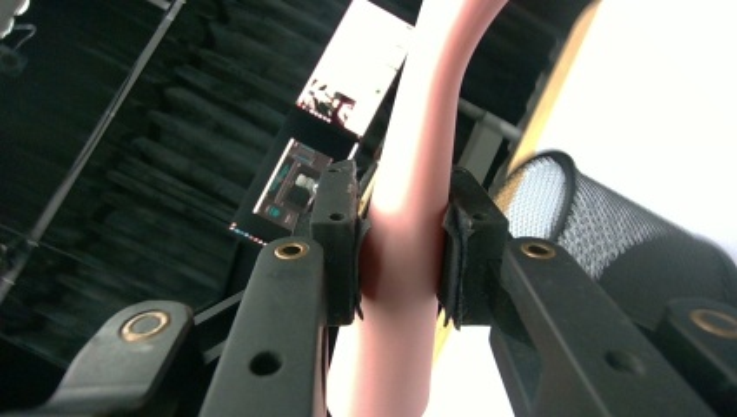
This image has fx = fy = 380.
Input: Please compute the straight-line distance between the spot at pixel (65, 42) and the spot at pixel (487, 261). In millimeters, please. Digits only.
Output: 2346
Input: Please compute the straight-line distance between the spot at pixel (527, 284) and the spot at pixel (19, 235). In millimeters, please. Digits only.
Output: 2183
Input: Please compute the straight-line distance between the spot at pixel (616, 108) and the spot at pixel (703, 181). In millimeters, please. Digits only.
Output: 143
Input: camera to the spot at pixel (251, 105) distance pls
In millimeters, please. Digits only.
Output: 1908
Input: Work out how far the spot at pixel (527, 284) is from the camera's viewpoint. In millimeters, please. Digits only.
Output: 67
